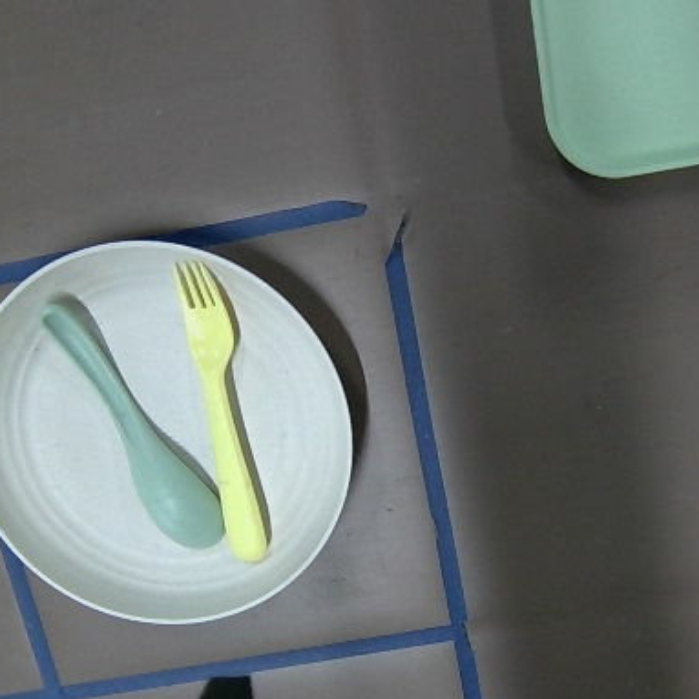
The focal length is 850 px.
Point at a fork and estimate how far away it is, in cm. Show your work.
Location: (210, 327)
Endpoints: (197, 261), (256, 560)
Span in the image = sqrt((256 - 197)**2 + (560 - 261)**2) = 305 px
Real span ~ 16.2 cm
Depth = focal length * real span / span in the image = 850 * 16.2 / 305 = 45.1 cm
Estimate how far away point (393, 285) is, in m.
0.44
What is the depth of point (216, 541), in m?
0.48
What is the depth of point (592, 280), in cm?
43.8
